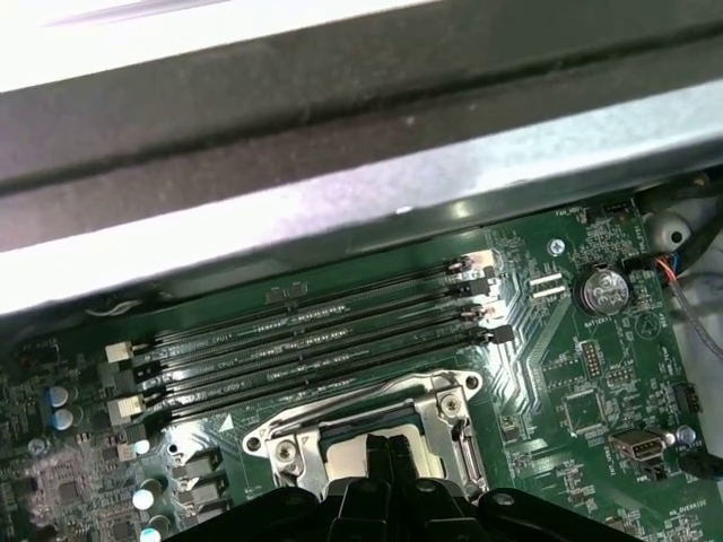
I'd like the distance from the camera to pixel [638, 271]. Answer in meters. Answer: 0.199 m
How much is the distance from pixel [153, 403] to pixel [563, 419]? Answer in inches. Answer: 6.7 in
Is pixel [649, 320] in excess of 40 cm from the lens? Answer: No
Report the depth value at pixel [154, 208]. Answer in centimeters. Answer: 3.9 cm
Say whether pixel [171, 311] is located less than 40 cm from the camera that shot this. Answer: Yes
